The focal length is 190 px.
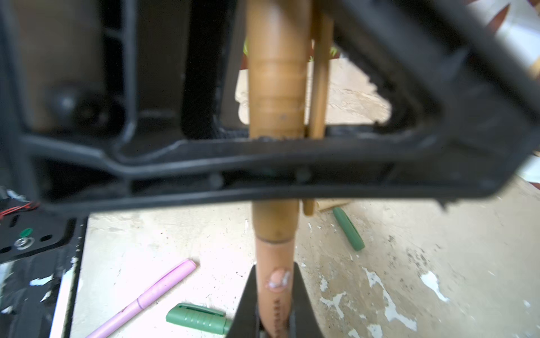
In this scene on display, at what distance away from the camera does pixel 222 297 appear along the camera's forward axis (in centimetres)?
20.7

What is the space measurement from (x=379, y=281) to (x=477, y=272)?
138 millimetres

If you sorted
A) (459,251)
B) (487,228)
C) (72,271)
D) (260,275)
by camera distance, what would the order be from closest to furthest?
(260,275), (72,271), (459,251), (487,228)

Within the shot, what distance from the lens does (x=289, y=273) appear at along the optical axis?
0.191ft

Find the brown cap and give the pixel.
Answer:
(276, 87)

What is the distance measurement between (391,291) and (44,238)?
412 millimetres

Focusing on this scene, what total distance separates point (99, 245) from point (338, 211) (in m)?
0.309

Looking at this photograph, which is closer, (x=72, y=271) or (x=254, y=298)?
(x=254, y=298)

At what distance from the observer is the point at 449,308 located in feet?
0.712

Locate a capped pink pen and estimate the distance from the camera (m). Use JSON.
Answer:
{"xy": [146, 298], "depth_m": 0.192}

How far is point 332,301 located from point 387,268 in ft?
0.280

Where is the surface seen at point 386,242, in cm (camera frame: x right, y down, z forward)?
(15.9, 9.5, 25.9)

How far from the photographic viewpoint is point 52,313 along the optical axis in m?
0.188

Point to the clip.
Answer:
(320, 87)

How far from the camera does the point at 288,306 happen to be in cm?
6.2

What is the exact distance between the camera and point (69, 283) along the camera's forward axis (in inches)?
8.02

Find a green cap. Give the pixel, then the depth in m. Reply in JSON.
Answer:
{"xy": [198, 317], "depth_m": 0.186}

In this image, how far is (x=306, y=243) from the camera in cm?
25.0

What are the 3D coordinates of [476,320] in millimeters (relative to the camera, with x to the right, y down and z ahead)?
(232, 160, 212)

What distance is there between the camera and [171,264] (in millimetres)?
223

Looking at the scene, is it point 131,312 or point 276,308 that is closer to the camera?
point 276,308

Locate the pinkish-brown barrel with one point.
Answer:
(274, 257)
